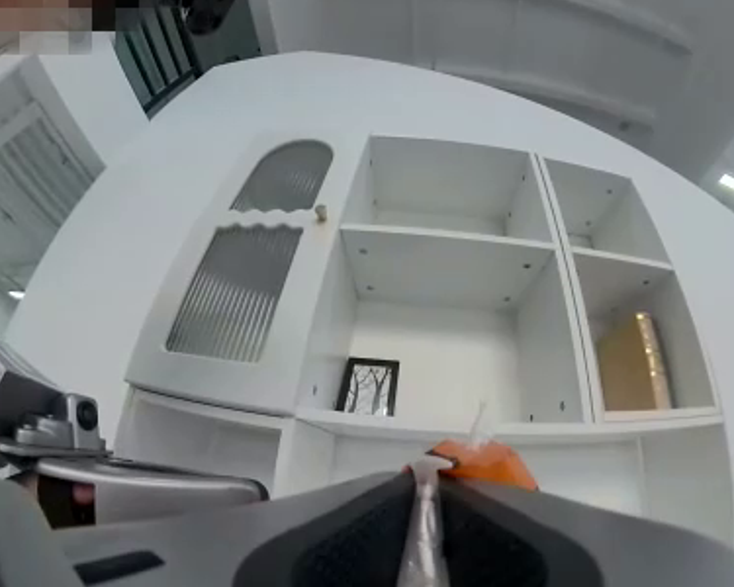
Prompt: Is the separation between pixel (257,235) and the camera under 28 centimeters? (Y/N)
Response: N

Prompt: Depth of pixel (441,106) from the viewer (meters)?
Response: The camera is 1.233 meters from pixel (441,106).

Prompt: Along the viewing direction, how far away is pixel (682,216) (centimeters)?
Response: It's about 79.1 centimeters away.

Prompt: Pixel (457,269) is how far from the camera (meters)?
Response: 0.550 meters.

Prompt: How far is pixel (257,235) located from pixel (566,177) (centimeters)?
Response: Roughly 70.5 centimeters.

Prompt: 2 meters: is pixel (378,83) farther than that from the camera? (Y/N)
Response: N

